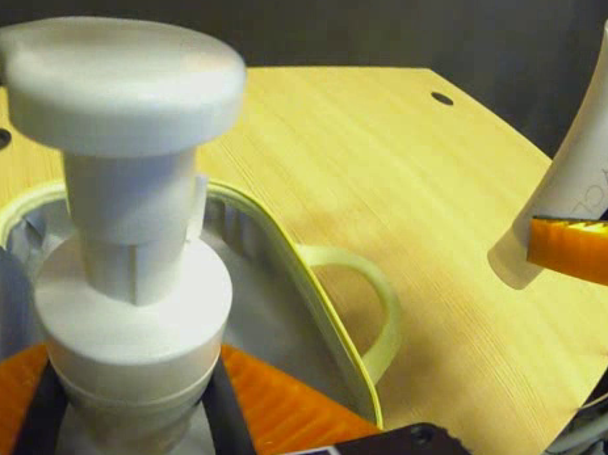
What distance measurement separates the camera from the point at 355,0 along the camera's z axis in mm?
652

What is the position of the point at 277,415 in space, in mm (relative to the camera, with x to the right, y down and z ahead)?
(-2, 60, 110)

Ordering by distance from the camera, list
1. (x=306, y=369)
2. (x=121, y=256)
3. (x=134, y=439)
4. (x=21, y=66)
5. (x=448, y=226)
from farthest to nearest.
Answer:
(x=448, y=226) > (x=306, y=369) > (x=134, y=439) > (x=121, y=256) > (x=21, y=66)

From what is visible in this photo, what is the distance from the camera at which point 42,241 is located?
291mm

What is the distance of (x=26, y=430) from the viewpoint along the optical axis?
0.078 metres

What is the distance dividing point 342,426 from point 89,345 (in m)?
0.072

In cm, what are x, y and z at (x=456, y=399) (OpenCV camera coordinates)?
(16.4, 18.5, 36.0)

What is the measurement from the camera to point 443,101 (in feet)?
2.749

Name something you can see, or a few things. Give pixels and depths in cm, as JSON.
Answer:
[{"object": "white plastic pump bottle", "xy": [121, 219], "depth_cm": 7.2}]

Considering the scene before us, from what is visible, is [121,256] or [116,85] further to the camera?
[121,256]

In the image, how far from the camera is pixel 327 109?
65.5 centimetres

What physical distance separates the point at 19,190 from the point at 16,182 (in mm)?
15

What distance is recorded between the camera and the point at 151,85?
5.4 centimetres

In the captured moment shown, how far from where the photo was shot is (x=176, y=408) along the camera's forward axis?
0.391ft

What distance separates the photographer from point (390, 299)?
1.278ft

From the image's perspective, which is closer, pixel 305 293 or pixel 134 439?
pixel 134 439

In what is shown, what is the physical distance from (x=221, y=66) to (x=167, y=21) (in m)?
0.558

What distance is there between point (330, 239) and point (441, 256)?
6.03 inches
